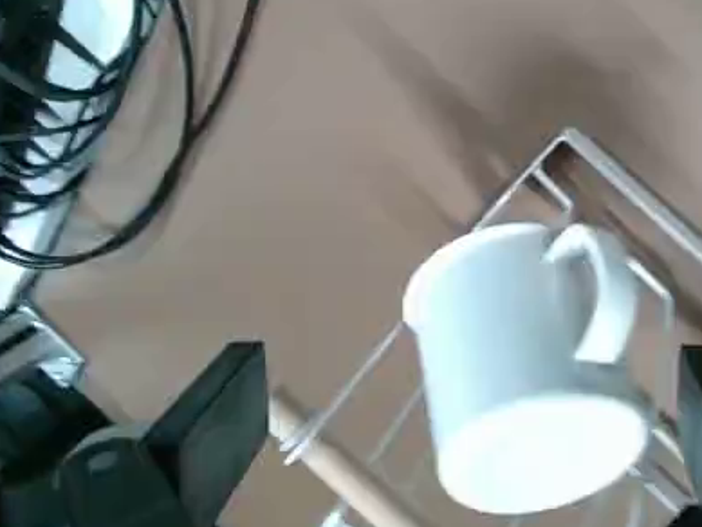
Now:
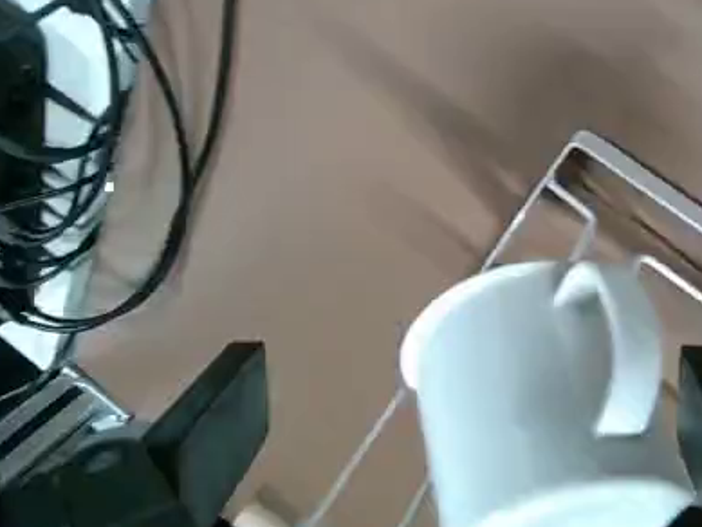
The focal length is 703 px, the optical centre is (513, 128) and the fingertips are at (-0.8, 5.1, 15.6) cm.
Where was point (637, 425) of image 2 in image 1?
[611, 356]
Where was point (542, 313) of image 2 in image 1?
[534, 265]
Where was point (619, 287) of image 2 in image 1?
[607, 246]
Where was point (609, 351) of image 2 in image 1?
[593, 294]
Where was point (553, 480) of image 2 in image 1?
[534, 390]
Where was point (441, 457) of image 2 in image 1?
[433, 376]
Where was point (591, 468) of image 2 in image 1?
[567, 384]
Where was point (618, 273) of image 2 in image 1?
[606, 236]
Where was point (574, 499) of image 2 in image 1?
[552, 404]
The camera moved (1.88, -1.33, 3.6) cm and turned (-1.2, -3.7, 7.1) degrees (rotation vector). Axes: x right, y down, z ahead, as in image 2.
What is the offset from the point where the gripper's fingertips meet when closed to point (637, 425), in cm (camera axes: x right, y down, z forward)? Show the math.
Match in image 1: (611, 356)
Lens distortion: small
With the camera's turn undone = (611, 356) rotated by (1.2, 3.7, -7.1) degrees = (684, 326)
Disparity in y = 326 - 425 = -99 px
Pixels from centre = 326 - 128 = 198 px
Depth = (focal length * move down - pixels from centre * move ahead) / disparity = (703 * (-1.33) - 198 * 3.6) / (-99) = (-934.99 - 712.8) / (-99) = -1647.79 / (-99) = 16.6 cm
Right of the camera = (x - centre x) * depth / focal length = (637 - 513) * 16.6 / 703 = 2.9 cm
Down from the camera = (y - centre y) * depth / focal length = (425 - 128) * 16.6 / 703 = 7.0 cm
Offset = (right, down, depth) - fingertips = (2.9, 7.0, 16.6) - (-0.8, 5.1, 15.6) = (3.7, 1.9, 1.0) cm
Is that point where the fingertips would close? no
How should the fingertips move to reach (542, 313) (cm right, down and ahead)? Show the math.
Match in image 1: (534, 265)
Lens distortion: small
With the camera's turn undone = (534, 265) rotated by (1.2, 3.7, -7.1) degrees = (595, 244)
Disparity in y = 244 - 313 = -69 px
Pixels from centre = 244 - 128 = 116 px
Depth = (focal length * move down - pixels from centre * move ahead) / disparity = (703 * (-1.33) - 116 * 3.6) / (-69) = (-934.99 - 417.6) / (-69) = -1352.59 / (-69) = 19.6 cm
Right of the camera = (x - centre x) * depth / focal length = (542 - 513) * 19.6 / 703 = 0.8 cm
Down from the camera = (y - centre y) * depth / focal length = (313 - 128) * 19.6 / 703 = 5.2 cm
Offset = (right, down, depth) - fingertips = (0.8, 5.2, 19.6) - (-0.8, 5.1, 15.6) = (1.6, 0.1, 4.0) cm
Is that point where the fingertips would close? no
